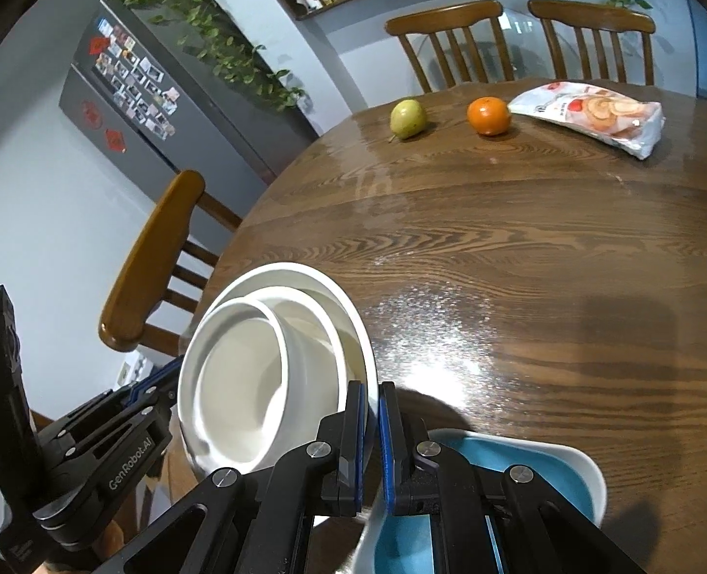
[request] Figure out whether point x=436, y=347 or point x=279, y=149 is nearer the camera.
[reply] point x=436, y=347
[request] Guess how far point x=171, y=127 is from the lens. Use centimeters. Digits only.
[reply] 95.6
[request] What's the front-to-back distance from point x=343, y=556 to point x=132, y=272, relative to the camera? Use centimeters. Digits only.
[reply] 27.2
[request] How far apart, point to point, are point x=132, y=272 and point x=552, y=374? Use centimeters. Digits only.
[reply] 59.9
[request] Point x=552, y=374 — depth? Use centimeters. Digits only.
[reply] 17.4
